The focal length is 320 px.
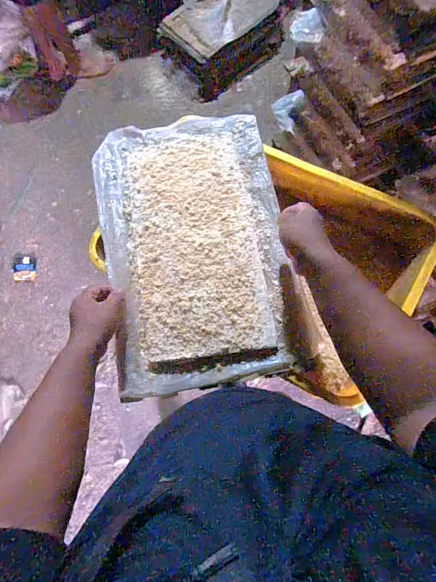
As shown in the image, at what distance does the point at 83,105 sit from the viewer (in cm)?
173.4

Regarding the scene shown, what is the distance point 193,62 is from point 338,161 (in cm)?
113.0

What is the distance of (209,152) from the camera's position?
2.066ft

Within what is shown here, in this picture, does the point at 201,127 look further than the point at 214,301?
Yes

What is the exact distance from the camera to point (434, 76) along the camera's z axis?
22.69 inches

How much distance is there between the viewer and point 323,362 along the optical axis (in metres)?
0.643

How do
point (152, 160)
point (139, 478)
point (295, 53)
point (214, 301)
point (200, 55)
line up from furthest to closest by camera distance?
1. point (200, 55)
2. point (295, 53)
3. point (152, 160)
4. point (214, 301)
5. point (139, 478)

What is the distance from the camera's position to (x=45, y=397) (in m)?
0.400

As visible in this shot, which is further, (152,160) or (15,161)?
(15,161)

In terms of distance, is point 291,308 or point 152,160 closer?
point 291,308

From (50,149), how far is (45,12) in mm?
637

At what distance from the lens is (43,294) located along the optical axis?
4.901 ft

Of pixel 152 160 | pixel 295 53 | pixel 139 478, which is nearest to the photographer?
pixel 139 478

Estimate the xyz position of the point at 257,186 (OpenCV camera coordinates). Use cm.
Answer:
(7.7, -20.3, 62.4)

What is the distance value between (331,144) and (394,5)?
1.015 feet

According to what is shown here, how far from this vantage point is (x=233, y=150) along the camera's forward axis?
640mm

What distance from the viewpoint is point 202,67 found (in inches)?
60.35

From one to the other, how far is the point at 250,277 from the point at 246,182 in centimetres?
20.1

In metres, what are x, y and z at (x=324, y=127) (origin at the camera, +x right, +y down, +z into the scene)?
(0.282, -0.433, 0.852)

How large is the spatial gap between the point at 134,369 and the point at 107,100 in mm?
1724

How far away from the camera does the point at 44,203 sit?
5.213ft

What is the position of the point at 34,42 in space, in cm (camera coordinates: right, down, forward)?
(-93.2, -126.1, 163.7)

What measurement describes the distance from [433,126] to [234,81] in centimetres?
129.8
